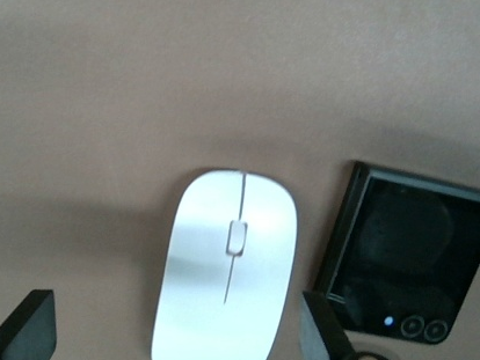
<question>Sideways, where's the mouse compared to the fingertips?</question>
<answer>Taken left-right from the claw, the mouse is located 0.019 metres to the right.</answer>
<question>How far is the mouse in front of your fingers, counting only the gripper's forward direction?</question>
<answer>The gripper's remaining advance to be level with the mouse is 0.033 metres.</answer>
